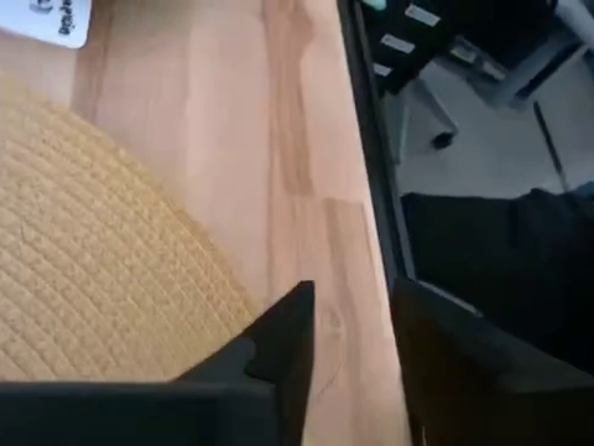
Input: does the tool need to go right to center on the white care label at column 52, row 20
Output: No.
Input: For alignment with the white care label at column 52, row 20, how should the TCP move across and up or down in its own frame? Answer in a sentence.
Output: The sideways and vertical offset from the gripper's axis to the white care label at column 52, row 20 is 10.9 cm to the left and 7.7 cm up.
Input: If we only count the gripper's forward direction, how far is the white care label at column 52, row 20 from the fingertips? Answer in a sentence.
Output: For the fingertips to be even with the white care label at column 52, row 20, the arm must advance 6.8 cm.
